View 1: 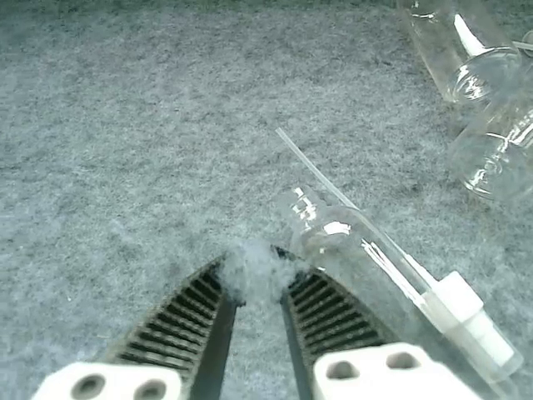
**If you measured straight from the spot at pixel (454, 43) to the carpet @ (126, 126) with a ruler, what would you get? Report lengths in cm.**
around 21.0 cm

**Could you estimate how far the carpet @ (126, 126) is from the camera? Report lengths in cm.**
around 22.9 cm

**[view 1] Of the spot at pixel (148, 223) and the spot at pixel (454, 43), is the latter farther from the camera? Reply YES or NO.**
YES

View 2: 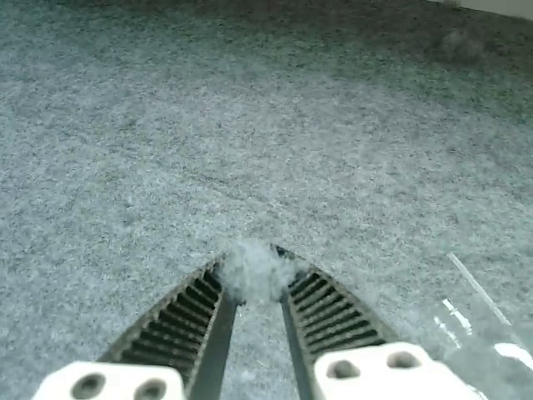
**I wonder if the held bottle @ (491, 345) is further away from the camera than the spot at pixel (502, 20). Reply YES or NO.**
NO

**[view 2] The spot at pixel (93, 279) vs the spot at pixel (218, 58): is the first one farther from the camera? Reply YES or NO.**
NO

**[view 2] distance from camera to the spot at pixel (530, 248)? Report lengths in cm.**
around 21.5 cm

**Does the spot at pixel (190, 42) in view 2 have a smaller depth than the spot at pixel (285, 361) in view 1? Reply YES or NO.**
NO

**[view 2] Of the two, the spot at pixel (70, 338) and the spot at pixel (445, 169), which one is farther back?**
the spot at pixel (445, 169)

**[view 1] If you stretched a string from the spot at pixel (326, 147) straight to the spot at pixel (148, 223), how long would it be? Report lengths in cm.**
around 10.8 cm

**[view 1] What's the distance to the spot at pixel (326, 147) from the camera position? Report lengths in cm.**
around 21.8 cm

